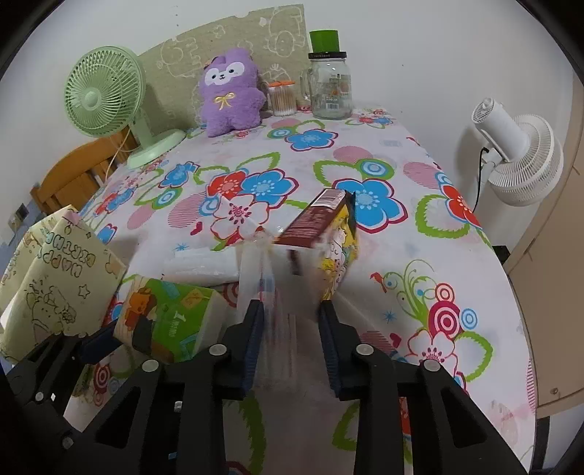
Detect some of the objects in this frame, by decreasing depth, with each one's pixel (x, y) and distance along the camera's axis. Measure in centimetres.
1. cotton swab container: [281, 94]; 38.6 cm
2. purple plush toy: [233, 100]; 35.9 cm
3. glass mason jar: [326, 83]; 32.3 cm
4. yellow snack box: [312, 257]; 10.1 cm

